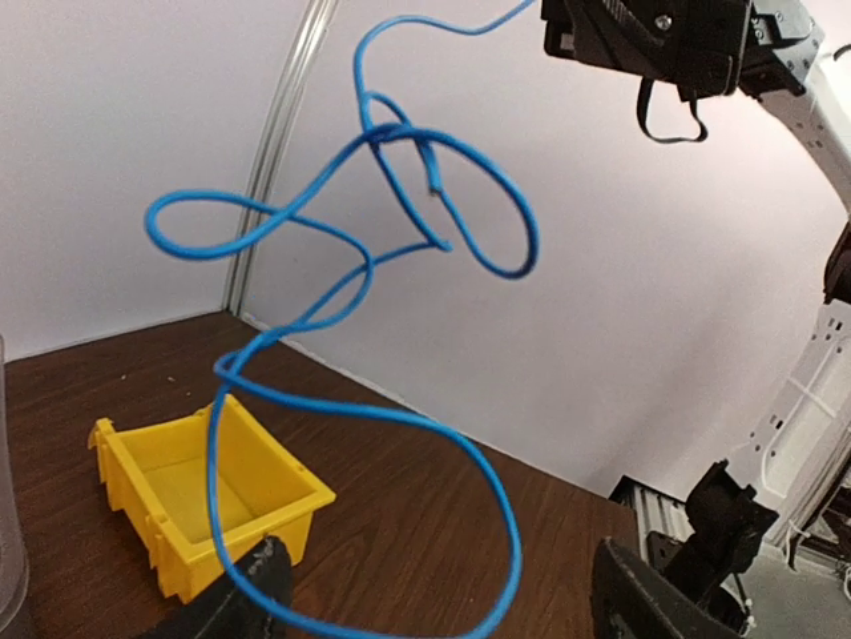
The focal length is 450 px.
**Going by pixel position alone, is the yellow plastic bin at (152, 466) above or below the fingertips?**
above

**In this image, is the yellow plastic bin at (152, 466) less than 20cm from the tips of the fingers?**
nope

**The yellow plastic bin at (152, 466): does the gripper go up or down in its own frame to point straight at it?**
down

